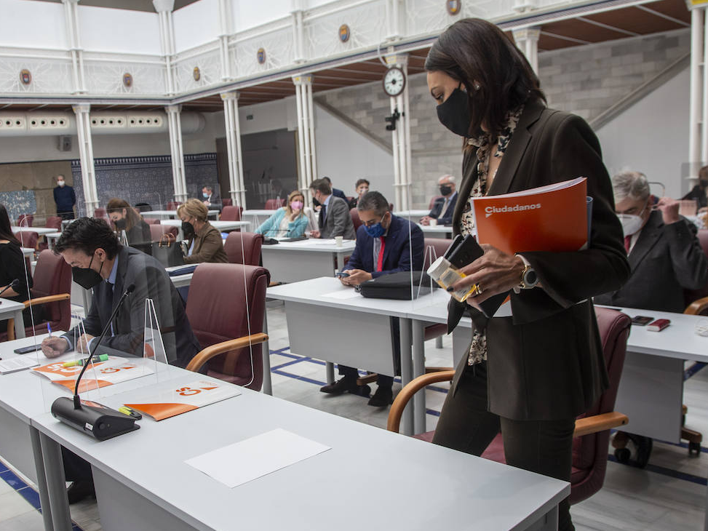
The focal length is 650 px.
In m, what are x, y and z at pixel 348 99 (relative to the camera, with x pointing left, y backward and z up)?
(0.16, -15.92, 4.03)

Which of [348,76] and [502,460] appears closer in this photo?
[502,460]

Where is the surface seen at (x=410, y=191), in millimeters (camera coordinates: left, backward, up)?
(-902, -10741, 1203)

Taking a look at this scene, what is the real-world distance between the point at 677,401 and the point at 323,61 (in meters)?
10.4

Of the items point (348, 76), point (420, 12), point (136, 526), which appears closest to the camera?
point (136, 526)

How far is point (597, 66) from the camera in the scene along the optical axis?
460 inches

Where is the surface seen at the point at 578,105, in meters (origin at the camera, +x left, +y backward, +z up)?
(-3.99, -12.03, 2.86)

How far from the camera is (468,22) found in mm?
1460

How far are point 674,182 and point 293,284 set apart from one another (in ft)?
29.5

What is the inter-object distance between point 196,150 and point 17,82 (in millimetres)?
6548

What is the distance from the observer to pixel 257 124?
60.8 ft

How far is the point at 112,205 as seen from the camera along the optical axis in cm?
278

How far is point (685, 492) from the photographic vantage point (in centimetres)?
292

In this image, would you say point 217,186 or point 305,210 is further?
point 217,186

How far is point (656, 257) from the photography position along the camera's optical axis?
3437mm

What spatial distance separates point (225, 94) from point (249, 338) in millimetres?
11909

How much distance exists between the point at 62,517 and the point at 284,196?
6.87 m

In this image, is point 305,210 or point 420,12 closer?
point 305,210

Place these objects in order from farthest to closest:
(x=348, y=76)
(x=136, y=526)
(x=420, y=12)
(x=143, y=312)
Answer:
(x=348, y=76)
(x=420, y=12)
(x=143, y=312)
(x=136, y=526)

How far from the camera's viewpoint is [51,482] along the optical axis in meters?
2.04

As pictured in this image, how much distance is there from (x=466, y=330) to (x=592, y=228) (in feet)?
6.84

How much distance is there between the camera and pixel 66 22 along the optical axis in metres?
13.8

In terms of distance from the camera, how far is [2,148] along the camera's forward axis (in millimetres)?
15773
